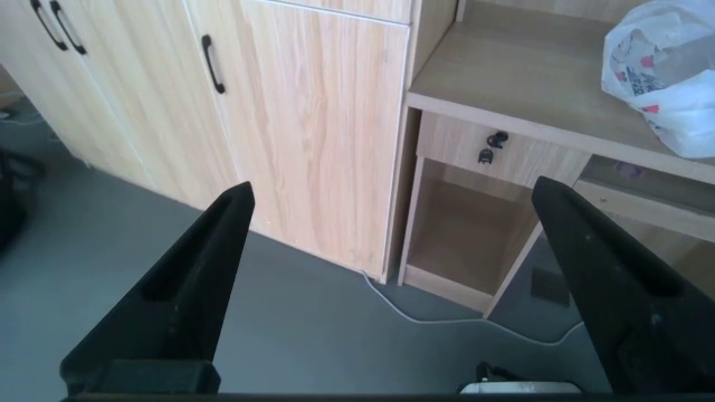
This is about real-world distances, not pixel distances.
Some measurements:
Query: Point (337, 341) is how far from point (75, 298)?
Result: Approx. 789 mm.
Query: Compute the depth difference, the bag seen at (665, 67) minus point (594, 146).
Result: Approx. 111 mm.
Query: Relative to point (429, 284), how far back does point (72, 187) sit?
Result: Approx. 271 mm.
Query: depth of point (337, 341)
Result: Approx. 1032 mm.
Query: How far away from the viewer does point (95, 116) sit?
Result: Approx. 1075 mm.
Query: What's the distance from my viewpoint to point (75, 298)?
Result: Approx. 1096 mm.
